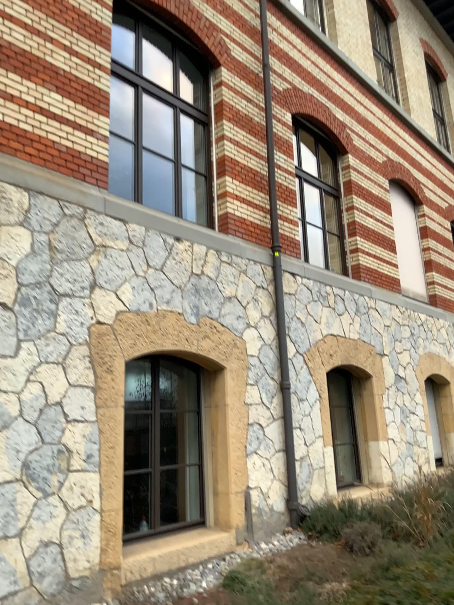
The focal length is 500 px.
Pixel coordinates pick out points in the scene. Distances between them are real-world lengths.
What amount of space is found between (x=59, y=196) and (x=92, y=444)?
83.7 inches

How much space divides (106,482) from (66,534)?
1.57ft

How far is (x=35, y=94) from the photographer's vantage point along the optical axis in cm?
444

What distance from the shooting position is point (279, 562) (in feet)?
14.2

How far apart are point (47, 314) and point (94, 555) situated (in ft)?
6.32

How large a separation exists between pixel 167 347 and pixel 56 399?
123cm

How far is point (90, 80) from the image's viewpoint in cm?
498

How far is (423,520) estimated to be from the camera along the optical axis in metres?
4.36

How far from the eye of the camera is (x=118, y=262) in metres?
4.71

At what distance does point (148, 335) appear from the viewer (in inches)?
187

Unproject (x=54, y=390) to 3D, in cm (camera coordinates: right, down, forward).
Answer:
(-135, 74, 393)

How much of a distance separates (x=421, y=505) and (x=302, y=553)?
1.15 m

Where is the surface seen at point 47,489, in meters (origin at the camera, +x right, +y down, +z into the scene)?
(-1.34, 1.45, 3.75)

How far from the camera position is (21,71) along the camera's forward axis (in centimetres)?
437

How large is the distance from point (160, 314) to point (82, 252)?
0.99 m

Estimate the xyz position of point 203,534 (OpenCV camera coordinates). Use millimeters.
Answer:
(-223, 2343, 4918)

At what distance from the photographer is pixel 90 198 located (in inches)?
180

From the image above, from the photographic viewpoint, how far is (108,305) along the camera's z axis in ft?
14.8
